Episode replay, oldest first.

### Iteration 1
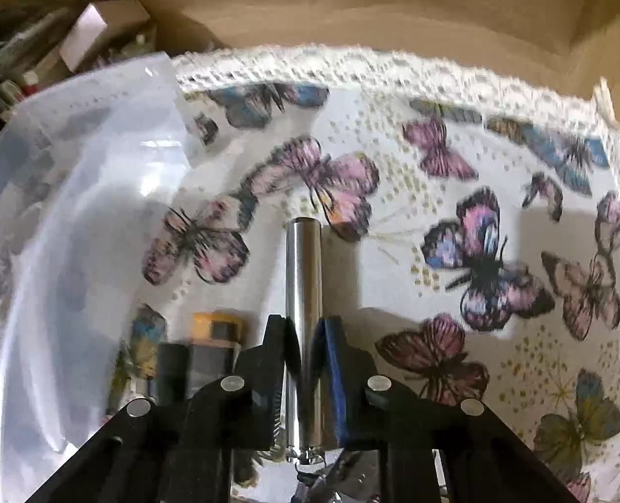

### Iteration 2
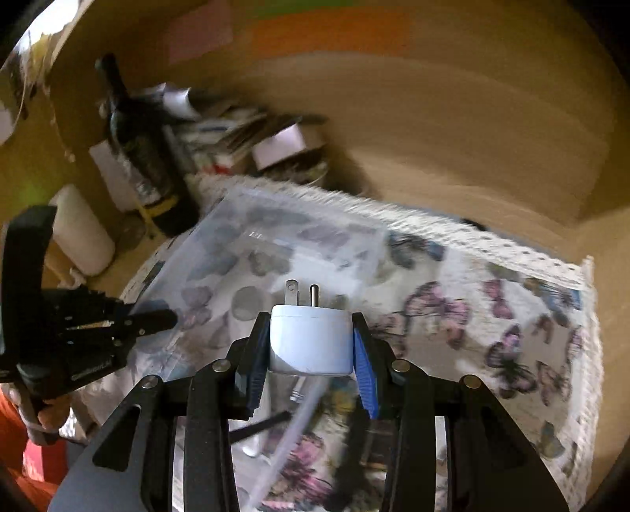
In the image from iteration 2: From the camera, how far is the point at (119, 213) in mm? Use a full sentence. The camera sees the point at (119, 213) at a depth of 348 mm.
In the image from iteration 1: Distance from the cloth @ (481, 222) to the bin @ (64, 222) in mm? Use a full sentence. The estimated distance from the cloth @ (481, 222) to the bin @ (64, 222) is 277 mm.
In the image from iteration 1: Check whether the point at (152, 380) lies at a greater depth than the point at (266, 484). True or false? true
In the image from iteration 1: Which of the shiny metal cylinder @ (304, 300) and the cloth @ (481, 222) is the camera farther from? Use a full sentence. Between the shiny metal cylinder @ (304, 300) and the cloth @ (481, 222), the more distant from the lens is the cloth.
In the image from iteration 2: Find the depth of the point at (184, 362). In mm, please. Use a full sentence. Relative to the camera, the point at (184, 362) sits at a depth of 201 mm.
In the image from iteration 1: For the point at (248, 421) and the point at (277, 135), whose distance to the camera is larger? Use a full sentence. Of the point at (248, 421) and the point at (277, 135), the camera is farther from the point at (277, 135).
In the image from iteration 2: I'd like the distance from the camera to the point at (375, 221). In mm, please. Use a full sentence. The picture puts the point at (375, 221) at a depth of 282 mm.
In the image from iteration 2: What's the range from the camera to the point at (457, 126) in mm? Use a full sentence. The point at (457, 126) appears at a camera distance of 224 mm.
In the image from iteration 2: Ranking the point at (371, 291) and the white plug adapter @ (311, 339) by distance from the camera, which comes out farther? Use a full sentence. Between the white plug adapter @ (311, 339) and the point at (371, 291), the one that lies farther from the camera is the point at (371, 291).
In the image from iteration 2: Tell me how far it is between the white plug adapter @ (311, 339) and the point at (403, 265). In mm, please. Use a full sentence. The Euclidean distance from the white plug adapter @ (311, 339) to the point at (403, 265) measures 184 mm.
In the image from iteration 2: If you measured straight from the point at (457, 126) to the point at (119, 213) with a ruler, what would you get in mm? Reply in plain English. Straight-line distance, the point at (457, 126) to the point at (119, 213): 560 mm.
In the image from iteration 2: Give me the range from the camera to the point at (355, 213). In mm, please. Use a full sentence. The point at (355, 213) is at a depth of 286 mm.
